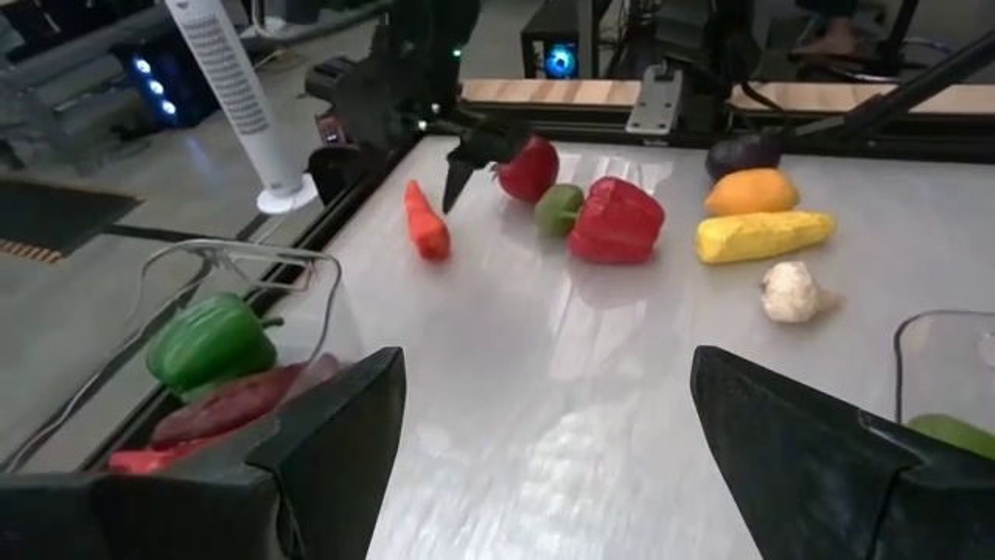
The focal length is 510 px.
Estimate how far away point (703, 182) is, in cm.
53.5
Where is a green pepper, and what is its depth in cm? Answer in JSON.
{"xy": [212, 347], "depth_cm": 35.4}
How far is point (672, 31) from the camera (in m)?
0.525
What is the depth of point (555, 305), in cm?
43.5
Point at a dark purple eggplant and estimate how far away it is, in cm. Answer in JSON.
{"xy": [748, 153], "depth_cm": 47.5}
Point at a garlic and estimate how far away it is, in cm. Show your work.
Position in the image: (796, 297)
Endpoints: (767, 272), (814, 316)
Span in the image = √((814 - 767)² + (316 - 272)²) = 64 px
Actual span ≈ 4.5 cm
Depth = focal length · actual span / span in the image = 510 · 4.5 / 64 = 35.9 cm
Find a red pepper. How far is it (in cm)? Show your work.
Position in the image: (619, 220)
Endpoints: (603, 262), (635, 188)
Span in the image = √((635 - 603)² + (262 - 188)²) = 81 px
Actual span ≈ 7.0 cm
Depth = focal length · actual span / span in the image = 510 · 7.0 / 81 = 44.1 cm
